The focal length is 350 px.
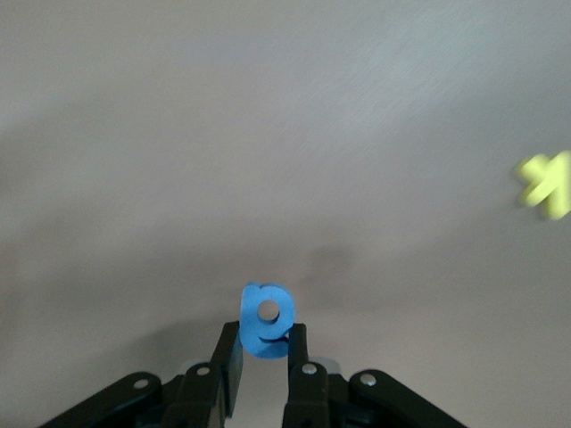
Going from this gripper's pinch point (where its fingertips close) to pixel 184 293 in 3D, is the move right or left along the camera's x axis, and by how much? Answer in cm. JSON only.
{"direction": "left", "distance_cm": 5.1}

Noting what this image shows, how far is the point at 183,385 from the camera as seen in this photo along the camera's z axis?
4.29 inches

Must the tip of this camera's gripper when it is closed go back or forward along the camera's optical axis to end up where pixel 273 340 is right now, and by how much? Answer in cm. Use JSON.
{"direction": "back", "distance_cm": 1.8}

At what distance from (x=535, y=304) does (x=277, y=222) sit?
6.22 inches

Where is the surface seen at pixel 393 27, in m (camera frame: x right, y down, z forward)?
(0.057, -0.100, 0.182)

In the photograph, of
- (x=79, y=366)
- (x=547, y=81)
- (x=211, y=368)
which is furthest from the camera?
(x=79, y=366)

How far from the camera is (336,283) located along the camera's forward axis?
0.202 metres

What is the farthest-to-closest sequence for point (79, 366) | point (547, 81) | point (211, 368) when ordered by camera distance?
point (79, 366) > point (547, 81) > point (211, 368)

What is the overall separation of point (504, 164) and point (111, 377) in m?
0.265

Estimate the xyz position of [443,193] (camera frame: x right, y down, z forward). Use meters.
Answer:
(0.088, -0.013, 0.193)

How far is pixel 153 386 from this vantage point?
108 mm

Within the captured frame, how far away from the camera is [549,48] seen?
0.595ft

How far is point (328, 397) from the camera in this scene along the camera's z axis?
103mm

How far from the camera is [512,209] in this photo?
0.192 m

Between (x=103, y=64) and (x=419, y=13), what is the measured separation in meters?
0.174

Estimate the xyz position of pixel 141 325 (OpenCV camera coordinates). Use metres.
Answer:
(-0.089, 0.067, 0.209)

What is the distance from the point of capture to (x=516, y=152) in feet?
0.618

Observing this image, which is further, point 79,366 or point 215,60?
point 79,366

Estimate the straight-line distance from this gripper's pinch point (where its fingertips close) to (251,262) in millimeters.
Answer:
51

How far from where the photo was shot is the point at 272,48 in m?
0.186

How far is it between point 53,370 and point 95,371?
28mm

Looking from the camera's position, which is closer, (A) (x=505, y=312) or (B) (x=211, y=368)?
(B) (x=211, y=368)

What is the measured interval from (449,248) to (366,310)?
0.060 metres

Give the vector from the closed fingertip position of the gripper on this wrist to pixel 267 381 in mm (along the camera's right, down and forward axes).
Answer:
(-2, 42, 46)

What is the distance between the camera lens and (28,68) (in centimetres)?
19.1

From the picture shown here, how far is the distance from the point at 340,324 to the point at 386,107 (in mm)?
127
